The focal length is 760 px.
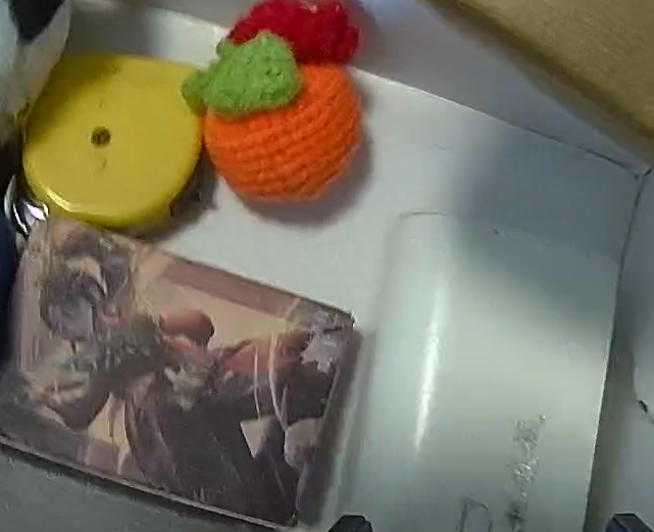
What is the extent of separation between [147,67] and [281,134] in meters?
0.037

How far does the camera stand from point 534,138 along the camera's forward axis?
0.570ft

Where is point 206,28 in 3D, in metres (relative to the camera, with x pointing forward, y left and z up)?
(0.174, 0.030, 0.056)

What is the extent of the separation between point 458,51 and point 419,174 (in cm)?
2.9

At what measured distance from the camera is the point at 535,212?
6.63 inches

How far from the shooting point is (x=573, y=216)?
0.169m

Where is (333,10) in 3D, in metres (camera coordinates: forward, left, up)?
(0.165, 0.000, 0.057)

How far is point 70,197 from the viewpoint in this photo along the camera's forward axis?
147mm

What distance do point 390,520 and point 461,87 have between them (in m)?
0.098

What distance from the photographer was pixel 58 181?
0.149m

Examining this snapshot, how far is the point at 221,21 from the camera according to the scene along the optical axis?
176 millimetres

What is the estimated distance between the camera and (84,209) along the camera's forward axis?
5.77 inches

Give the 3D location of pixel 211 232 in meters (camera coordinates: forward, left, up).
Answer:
(0.160, 0.025, 0.007)

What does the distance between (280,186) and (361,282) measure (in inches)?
1.04

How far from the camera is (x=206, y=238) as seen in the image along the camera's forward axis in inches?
6.28

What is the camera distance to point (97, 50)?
16.7 cm
